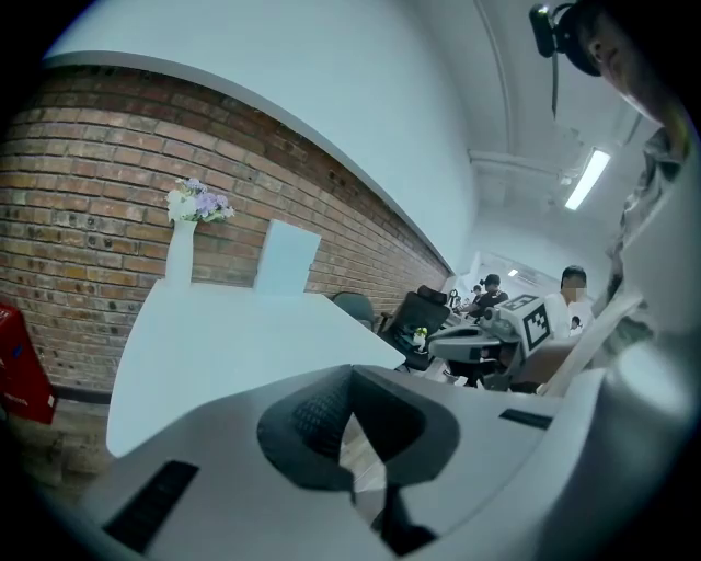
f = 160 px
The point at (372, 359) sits 22 in from the camera.
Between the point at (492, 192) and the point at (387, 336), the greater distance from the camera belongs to the point at (492, 192).
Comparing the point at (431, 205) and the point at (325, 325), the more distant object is the point at (431, 205).
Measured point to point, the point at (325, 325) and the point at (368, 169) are 30 in apart.
